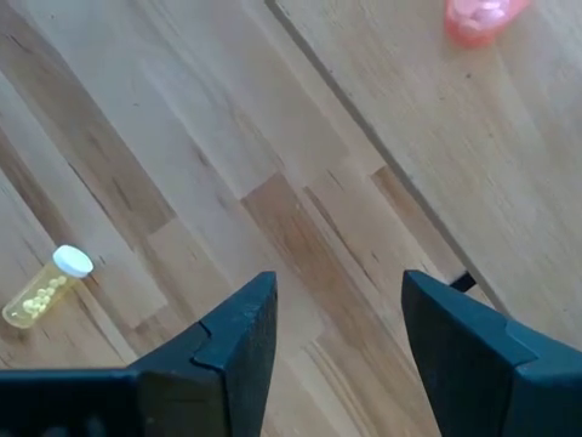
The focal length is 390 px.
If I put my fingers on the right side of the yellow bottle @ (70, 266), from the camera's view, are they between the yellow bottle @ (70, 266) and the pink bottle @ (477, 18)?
yes

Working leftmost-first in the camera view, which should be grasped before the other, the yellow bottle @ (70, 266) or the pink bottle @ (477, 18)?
the yellow bottle

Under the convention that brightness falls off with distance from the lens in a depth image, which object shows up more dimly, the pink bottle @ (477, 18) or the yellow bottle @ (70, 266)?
the yellow bottle

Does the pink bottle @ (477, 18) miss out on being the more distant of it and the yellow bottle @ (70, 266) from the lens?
yes

